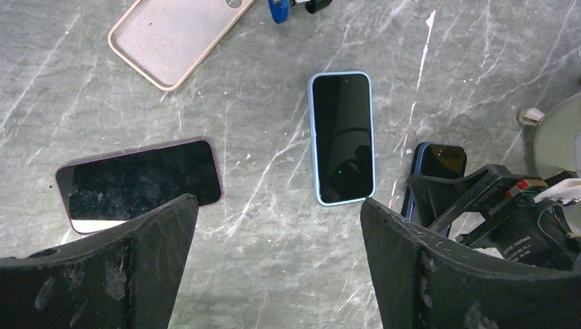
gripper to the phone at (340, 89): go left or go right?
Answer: Right
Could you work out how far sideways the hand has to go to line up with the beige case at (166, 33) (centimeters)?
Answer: Left by 11.8 centimeters
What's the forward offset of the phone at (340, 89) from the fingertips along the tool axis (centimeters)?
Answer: 19.8 centimeters
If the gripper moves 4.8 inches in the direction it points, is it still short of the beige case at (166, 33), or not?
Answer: Yes
